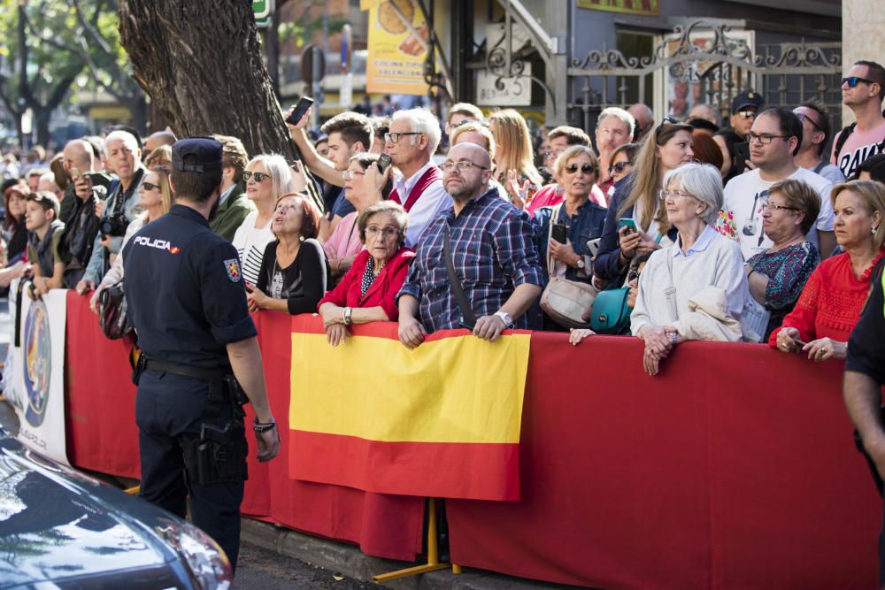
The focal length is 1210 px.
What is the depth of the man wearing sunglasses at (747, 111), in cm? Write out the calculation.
Endpoints: (757, 92), (734, 132)
Real size: about 32.5 cm
Apparent size = sqrt((757 - 734)^2 + (132 - 92)^2) = 46 px
Depth = focal length * real size / apparent size = 1210 * 32.5 / 46 = 854.9 cm
